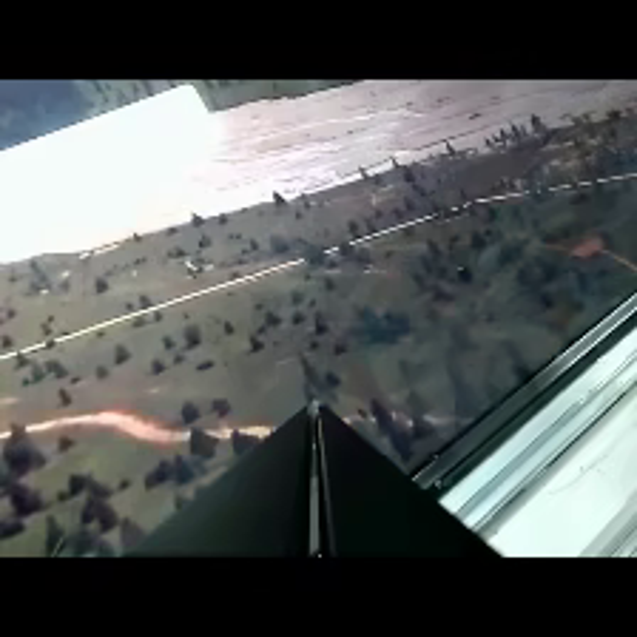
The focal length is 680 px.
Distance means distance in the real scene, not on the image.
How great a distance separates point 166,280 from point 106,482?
13.6 cm

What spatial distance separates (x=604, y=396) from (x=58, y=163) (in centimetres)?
47.8

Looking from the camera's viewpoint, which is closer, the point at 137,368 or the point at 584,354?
the point at 137,368

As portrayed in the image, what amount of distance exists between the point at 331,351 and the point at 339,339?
12 millimetres

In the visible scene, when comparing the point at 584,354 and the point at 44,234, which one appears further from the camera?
the point at 584,354

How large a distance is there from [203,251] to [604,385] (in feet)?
1.21

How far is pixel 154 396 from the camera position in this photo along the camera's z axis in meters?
0.43

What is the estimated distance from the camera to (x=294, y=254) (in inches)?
19.95

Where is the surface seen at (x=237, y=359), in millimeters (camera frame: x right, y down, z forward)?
(-41, 20, 463)

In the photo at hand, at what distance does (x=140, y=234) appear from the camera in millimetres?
459

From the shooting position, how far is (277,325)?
0.48 metres

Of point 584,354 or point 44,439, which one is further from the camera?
point 584,354

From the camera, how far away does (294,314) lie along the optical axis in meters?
0.49

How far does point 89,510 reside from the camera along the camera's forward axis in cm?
40.2

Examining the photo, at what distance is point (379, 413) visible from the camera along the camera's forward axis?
49.7 cm

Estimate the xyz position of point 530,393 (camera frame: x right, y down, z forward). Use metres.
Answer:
(0.192, 0.053, 0.564)

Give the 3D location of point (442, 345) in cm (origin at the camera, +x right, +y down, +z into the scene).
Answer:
(11.4, 1.2, 54.0)

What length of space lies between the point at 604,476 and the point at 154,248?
40.2cm

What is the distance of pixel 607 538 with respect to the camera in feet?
1.79

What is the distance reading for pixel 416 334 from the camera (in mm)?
534
